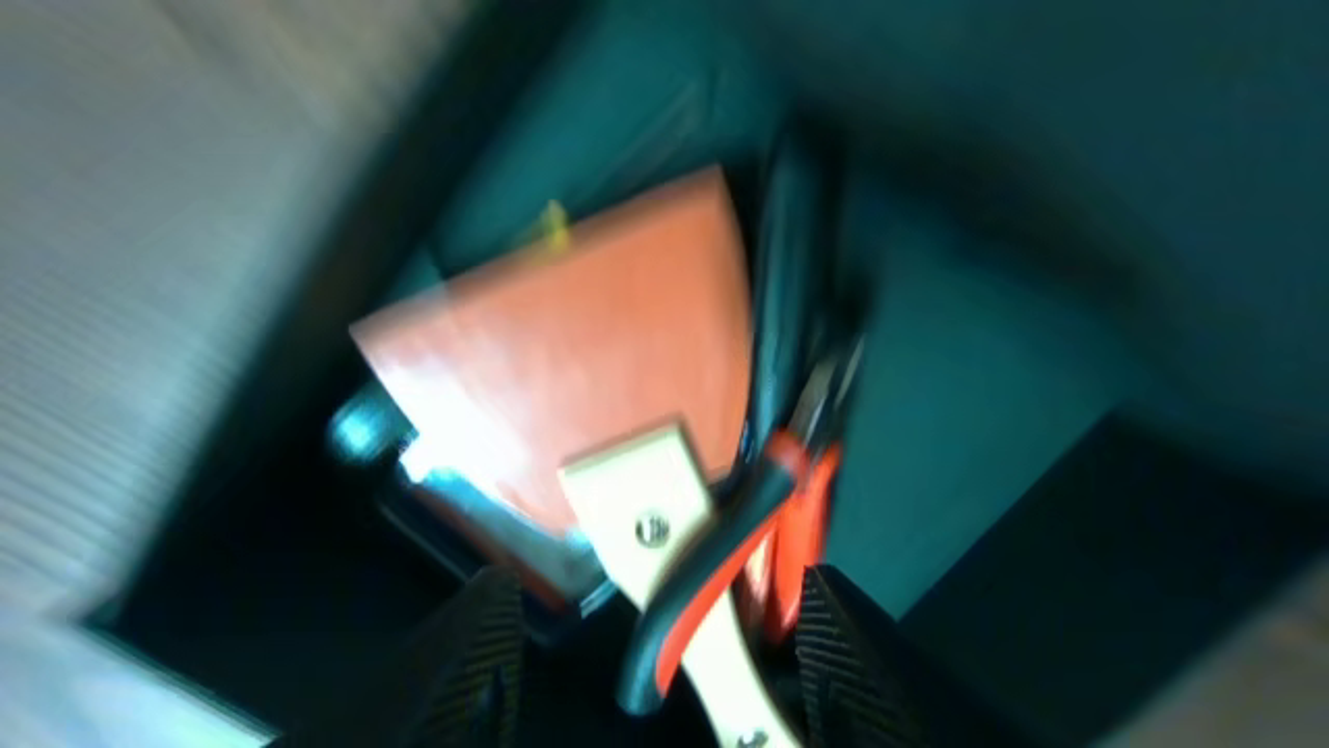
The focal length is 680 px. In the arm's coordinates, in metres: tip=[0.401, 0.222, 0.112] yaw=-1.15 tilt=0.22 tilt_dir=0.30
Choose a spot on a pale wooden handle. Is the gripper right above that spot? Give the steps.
Pale wooden handle: pixel (634, 485)
Going straight down, the gripper lands at: (651, 440)
Gap right in the image ≈ -0.004 m
Gap up in the image ≈ -0.012 m
Image right, in the arm's axes = (cos(yaw), sin(yaw)) = (cos(-1.15), sin(-1.15)) = (0.408, -0.913)
Image up, in the arm's axes = (-sin(yaw), cos(yaw)) = (0.913, 0.408)
Move = gap right × image right + gap up × image up = -0.004 × (0.408, -0.913) + (-0.012) × (0.913, 0.408) = (-0.013, -0.001) m
New position = tip + move = (0.401, 0.222) + (-0.013, -0.001) = (0.388, 0.221) m
Distance to move = √((-0.013)² + (-0.001)²) = 0.013 m
Lined up (within 0.02 m)? 0.013 < 0.02, so yes
